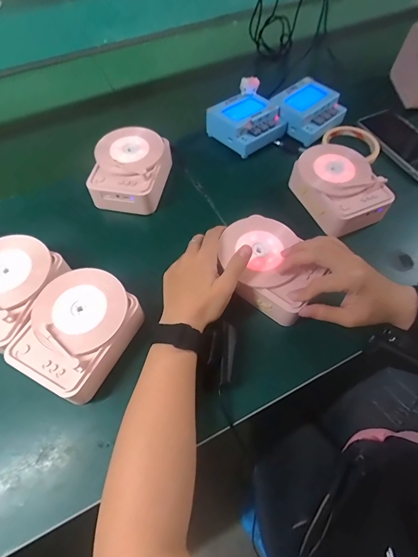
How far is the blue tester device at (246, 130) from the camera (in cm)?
55.5
